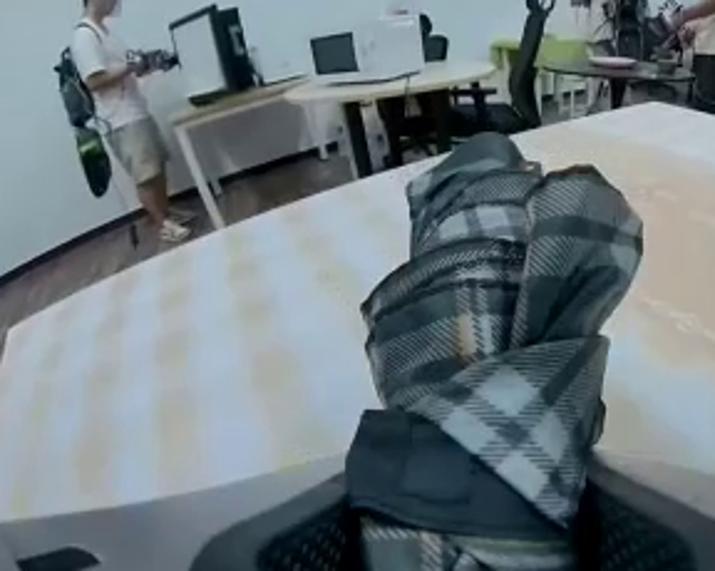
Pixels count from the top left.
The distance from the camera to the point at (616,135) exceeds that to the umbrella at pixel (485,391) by 421 millimetres.
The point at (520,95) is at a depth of 1778 millimetres.
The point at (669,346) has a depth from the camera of 187 millimetres.
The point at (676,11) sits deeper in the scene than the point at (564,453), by 933 millimetres.
